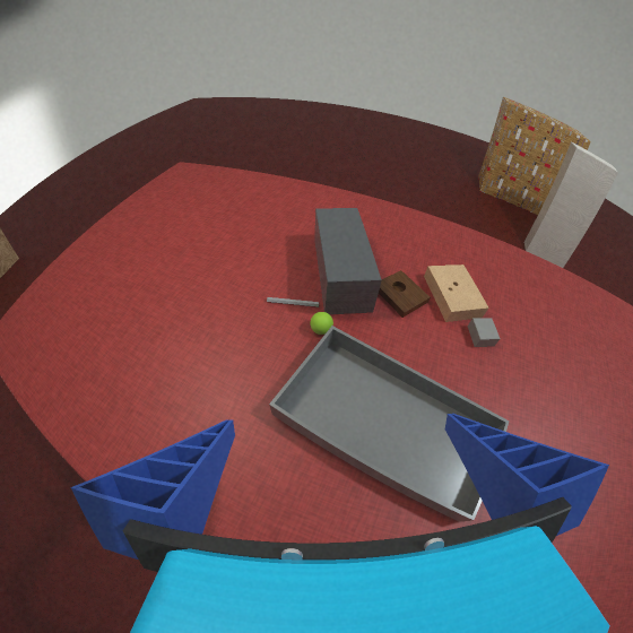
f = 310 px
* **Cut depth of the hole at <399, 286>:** 0.4 inches
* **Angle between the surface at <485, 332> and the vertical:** 88°
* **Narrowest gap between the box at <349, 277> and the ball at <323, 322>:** 0.4 inches
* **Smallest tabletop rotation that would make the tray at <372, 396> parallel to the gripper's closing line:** 34°
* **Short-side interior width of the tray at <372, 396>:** 4.6 inches
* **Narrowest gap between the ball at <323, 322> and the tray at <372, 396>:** 0.2 inches
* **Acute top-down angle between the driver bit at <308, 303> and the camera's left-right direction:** 6°
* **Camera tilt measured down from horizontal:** 52°
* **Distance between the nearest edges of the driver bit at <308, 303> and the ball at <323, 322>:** 0.9 inches
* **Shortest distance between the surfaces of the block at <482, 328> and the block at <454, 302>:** 0.5 inches
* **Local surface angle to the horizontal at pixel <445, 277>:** 0°
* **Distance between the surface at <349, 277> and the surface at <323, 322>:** 2.6 inches
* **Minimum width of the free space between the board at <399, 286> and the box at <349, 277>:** 0.4 inches
